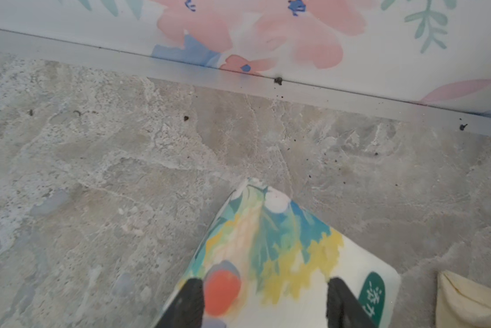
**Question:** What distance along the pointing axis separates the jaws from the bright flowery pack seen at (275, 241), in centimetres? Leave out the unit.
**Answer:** 3.0

